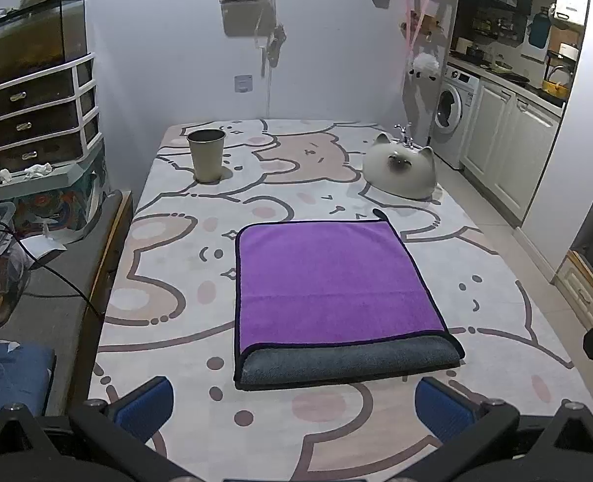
Camera distance of the surface at (61, 264)? Answer in a sentence. The surface at (61, 264) lies at roughly 85.5 centimeters from the camera.
Camera distance of the surface at (429, 104)? Answer in a sentence. The range from the camera to the surface at (429, 104) is 120.7 centimeters.
Seen from the camera, which is farther off, the surface at (72, 379) or the surface at (446, 124)? Answer in a sentence. Of the pair the surface at (72, 379) and the surface at (446, 124), the one farther out is the surface at (446, 124).
How far into the scene is the surface at (499, 49), counting from the camera? Answer in a sentence. From where the picture was taken, the surface at (499, 49) is about 262.4 centimeters away.
How far off is the surface at (281, 127) from whoever took this picture? Answer in a sentence. Along the camera's viewing axis, the surface at (281, 127) is 112.6 centimeters out.
how far the surface at (72, 379) from the surface at (61, 264)
Answer in a sentence. Measured in 3D, the distance from the surface at (72, 379) to the surface at (61, 264) is 37.6 centimeters.
The surface at (118, 225) closer than 200 centimeters to the lens? Reply YES or NO. YES.
